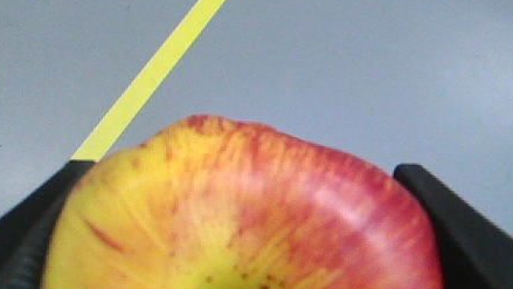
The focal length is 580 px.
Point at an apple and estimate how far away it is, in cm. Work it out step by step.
Pixel: (223, 239)
Edge pixels: (52, 237), (434, 237)
Span in pixels = 434 - 52 = 382 px
Actual span: about 6.1 cm
Distance = focal length * actual span / span in pixels = 580 * 6.1 / 382 = 9.3 cm
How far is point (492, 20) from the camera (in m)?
1.341
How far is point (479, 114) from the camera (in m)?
1.233
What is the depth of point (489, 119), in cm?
122.7
